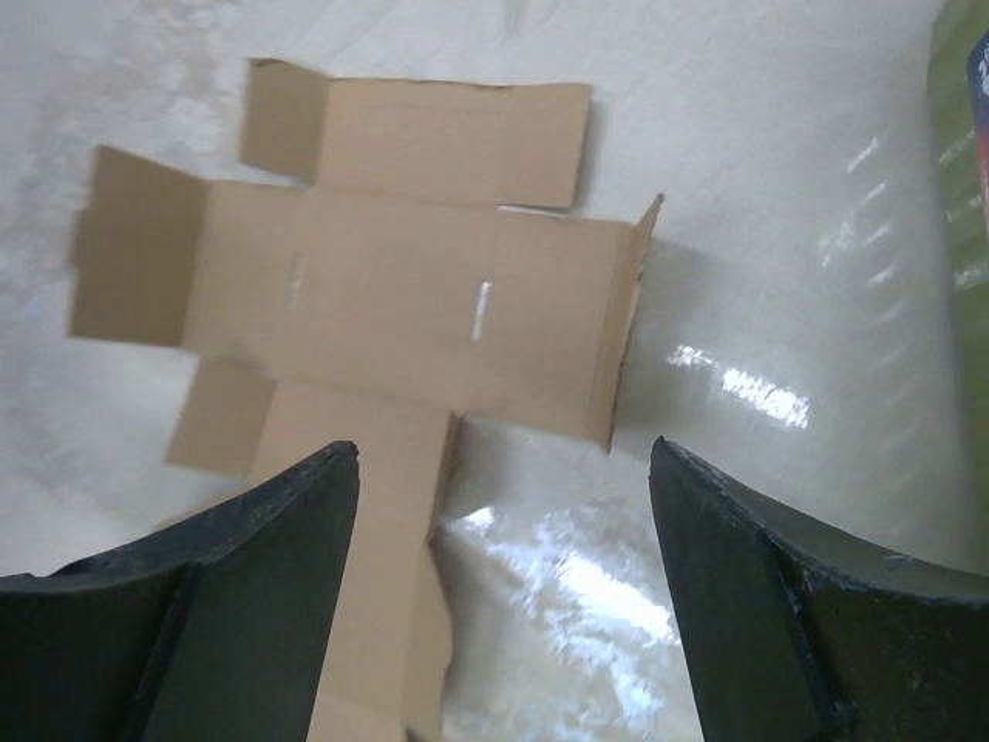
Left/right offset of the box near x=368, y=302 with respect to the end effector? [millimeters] 69 mm left
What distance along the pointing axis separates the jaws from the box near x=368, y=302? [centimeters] 14.8 cm
